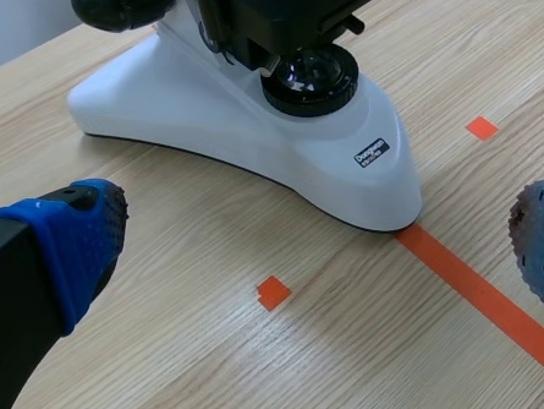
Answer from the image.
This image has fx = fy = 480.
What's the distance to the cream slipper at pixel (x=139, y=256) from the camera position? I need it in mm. I'd need a view that shows the cream slipper, and this one doesn't.
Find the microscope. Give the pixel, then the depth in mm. (x=264, y=87), 311 mm
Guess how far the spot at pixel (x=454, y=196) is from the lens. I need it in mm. 348 mm.
